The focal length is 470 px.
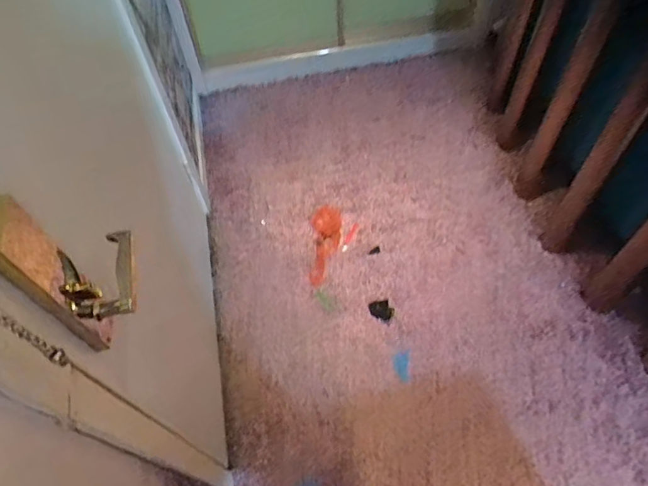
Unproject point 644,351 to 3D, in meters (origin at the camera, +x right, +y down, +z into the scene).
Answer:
(0.969, 0.328, 1.424)

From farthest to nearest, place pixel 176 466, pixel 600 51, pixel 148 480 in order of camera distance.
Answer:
pixel 600 51 > pixel 176 466 > pixel 148 480

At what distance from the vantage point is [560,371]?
4.740ft

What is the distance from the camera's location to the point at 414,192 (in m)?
1.841

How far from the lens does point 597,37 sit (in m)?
1.196

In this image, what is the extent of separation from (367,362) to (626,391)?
0.777 metres

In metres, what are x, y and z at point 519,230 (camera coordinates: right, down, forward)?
(0.704, -0.044, 1.695)

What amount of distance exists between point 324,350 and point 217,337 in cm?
35.6

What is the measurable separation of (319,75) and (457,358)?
1435mm

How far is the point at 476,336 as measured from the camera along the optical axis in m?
1.524

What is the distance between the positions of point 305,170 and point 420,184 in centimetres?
46.6

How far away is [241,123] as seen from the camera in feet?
6.550

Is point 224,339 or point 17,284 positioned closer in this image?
point 17,284

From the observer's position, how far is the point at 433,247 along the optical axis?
5.637 feet

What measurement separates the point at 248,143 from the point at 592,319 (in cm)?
142.1

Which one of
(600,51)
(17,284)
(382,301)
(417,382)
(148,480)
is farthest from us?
(382,301)

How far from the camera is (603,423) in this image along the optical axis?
1.352 meters

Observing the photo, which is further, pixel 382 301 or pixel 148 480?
pixel 382 301

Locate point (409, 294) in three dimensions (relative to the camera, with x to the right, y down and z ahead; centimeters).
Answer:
(29.5, 17.9, 161.9)

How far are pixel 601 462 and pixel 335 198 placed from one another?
120.1 cm

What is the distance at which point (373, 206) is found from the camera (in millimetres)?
1820

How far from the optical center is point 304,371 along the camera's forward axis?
4.824 ft

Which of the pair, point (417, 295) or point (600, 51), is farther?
point (417, 295)
